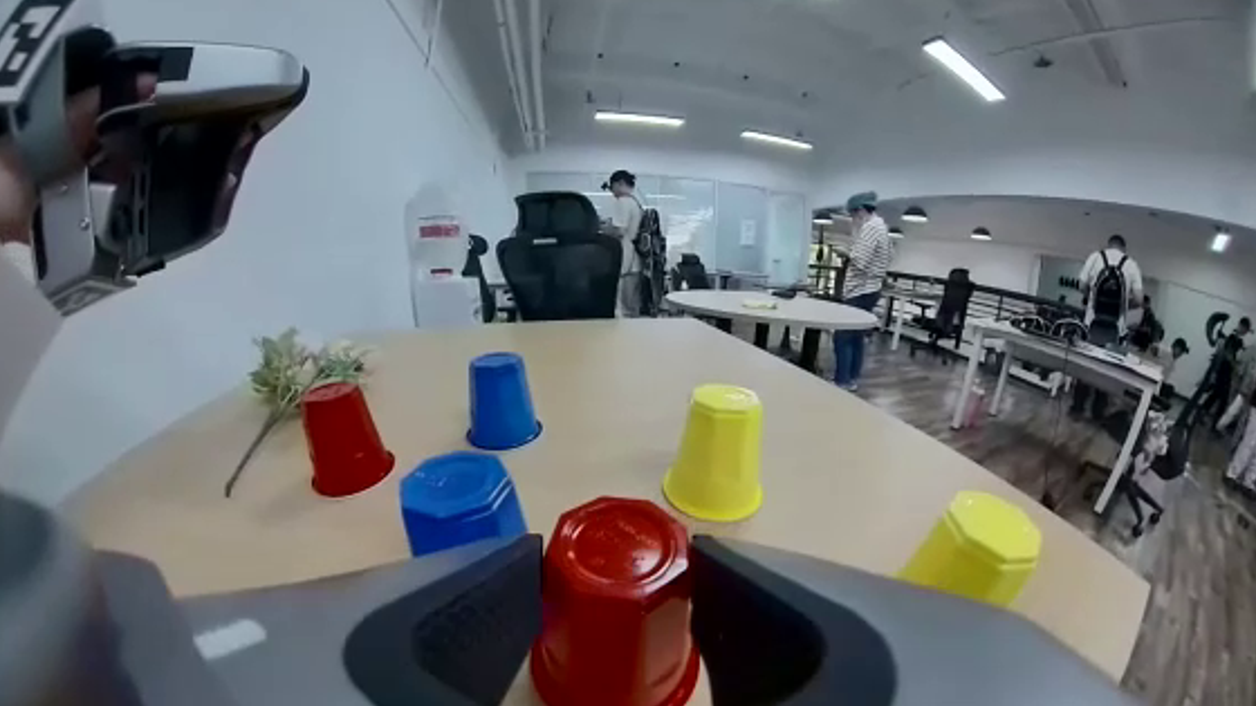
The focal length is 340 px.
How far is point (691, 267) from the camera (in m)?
4.750
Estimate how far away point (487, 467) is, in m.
0.138
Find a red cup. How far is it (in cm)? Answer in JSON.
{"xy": [353, 460], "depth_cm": 21.9}
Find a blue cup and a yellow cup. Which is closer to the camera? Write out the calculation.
Blue cup: at (503, 411), depth ≈ 28.6 cm
Yellow cup: at (712, 482), depth ≈ 20.6 cm
Depths: 20.6 < 28.6
Closer: yellow cup
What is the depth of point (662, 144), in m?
4.656
